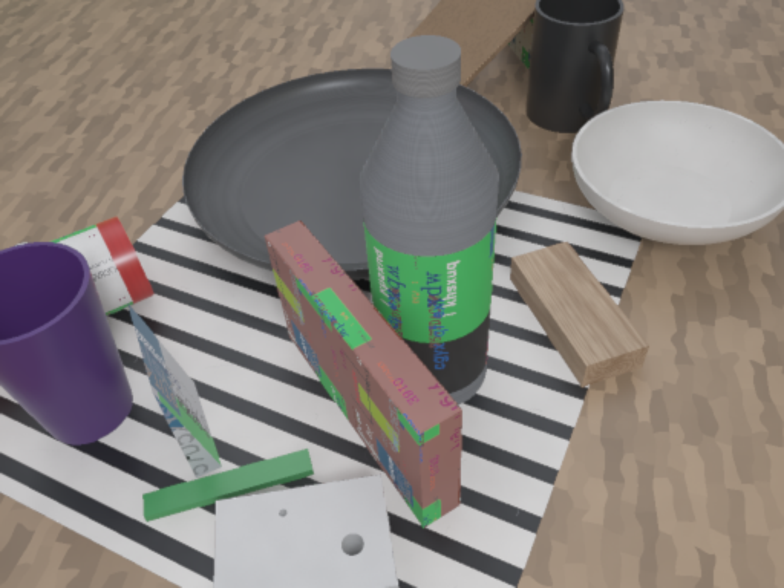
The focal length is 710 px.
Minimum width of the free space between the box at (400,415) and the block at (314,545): 1 cm
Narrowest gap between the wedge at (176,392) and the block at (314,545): 4 cm
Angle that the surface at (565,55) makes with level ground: 90°
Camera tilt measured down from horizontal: 46°
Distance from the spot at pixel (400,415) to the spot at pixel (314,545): 8 cm
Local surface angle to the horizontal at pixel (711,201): 0°
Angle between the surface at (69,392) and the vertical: 6°
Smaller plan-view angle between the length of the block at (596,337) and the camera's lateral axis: 71°
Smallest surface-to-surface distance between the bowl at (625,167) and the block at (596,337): 3 cm
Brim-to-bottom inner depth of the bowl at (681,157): 4 cm
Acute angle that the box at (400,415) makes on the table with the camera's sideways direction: 58°
